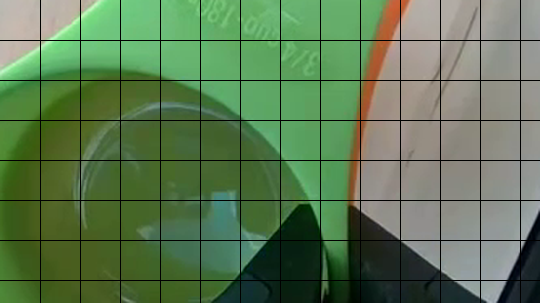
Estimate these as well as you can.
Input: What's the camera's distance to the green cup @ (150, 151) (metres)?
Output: Maybe 0.130 m.
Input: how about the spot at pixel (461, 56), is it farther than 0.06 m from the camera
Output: yes
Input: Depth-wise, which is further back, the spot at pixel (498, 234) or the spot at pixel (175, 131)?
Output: The spot at pixel (498, 234) sits farther back.
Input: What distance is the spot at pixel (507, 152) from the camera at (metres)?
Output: 0.167 m or so.
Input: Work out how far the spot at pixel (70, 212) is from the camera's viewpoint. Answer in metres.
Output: The depth is 0.130 m.
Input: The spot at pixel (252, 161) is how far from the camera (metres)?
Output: Somewhere near 0.131 m.
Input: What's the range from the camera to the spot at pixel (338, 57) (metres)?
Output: Somewhere near 0.090 m.
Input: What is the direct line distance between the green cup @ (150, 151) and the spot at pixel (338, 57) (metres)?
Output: That's roughly 0.060 m.
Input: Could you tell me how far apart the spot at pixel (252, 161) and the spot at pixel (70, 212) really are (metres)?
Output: Just about 0.046 m.
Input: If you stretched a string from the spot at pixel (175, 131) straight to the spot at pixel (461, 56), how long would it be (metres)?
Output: That's roughly 0.090 m.
